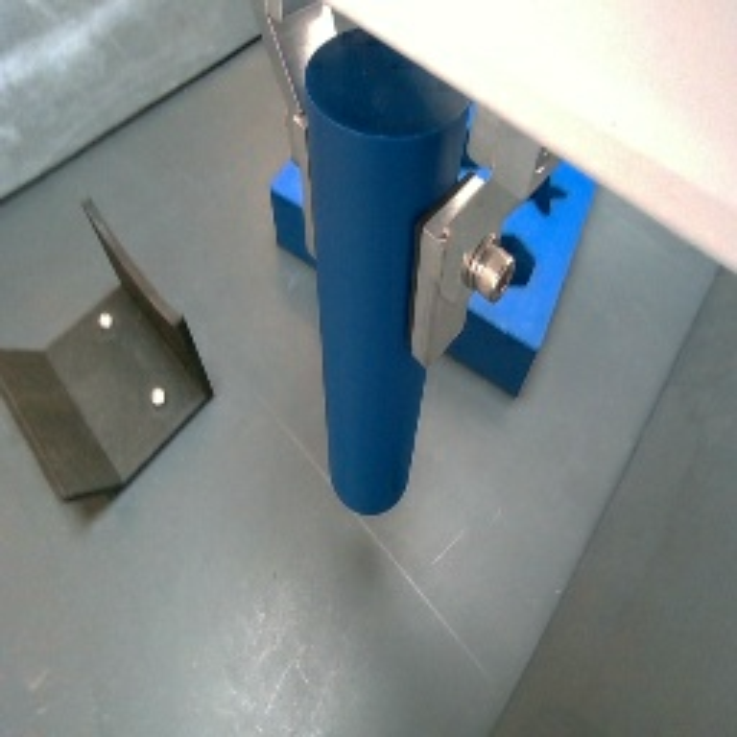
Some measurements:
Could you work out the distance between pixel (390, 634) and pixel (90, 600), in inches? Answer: 7.4 in.
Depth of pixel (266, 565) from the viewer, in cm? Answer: 28.9 cm.
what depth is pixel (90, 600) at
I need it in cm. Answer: 27.9 cm.
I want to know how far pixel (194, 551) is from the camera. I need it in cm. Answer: 29.2 cm.
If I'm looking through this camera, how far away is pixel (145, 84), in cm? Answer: 47.0 cm.
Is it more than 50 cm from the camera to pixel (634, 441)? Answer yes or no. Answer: No.
